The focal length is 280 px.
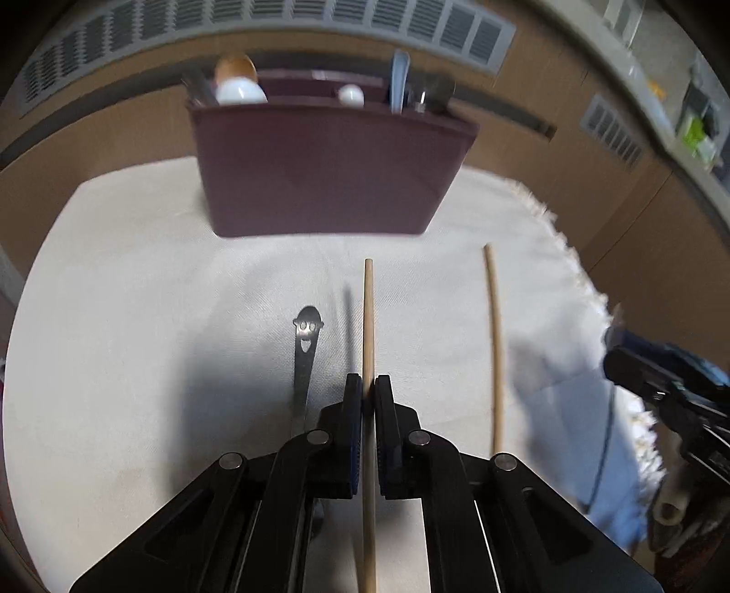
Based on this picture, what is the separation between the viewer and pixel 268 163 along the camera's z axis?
0.148 meters

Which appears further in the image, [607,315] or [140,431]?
[607,315]

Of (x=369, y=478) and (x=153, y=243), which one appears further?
(x=153, y=243)

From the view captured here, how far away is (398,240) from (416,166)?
0.068 metres

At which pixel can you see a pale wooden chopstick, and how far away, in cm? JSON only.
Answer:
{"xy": [368, 319], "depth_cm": 15.3}

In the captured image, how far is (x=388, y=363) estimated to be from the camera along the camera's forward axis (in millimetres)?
166

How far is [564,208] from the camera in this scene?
446mm

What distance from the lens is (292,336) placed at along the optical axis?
6.40 inches

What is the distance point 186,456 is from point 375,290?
0.522ft

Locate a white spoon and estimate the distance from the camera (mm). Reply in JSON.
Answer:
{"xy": [240, 91], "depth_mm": 135}

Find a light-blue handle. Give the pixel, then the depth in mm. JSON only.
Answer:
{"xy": [399, 78], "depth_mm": 166}

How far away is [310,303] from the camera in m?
0.177

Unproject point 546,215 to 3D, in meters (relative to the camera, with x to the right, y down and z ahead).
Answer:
(0.253, -0.128, 0.318)

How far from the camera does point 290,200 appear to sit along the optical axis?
17.7cm

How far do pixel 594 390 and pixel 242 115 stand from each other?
33.8 centimetres

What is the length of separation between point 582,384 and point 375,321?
0.643 feet

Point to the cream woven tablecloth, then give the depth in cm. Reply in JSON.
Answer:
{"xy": [137, 283], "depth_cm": 15.3}

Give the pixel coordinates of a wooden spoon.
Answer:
(235, 67)

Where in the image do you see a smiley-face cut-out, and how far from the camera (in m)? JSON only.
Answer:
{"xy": [307, 347], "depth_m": 0.161}

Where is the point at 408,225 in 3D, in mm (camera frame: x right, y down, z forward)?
(35, -68, 222)

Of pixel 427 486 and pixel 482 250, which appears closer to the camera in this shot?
pixel 427 486

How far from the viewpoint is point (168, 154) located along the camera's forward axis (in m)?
0.223

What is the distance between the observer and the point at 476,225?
265mm
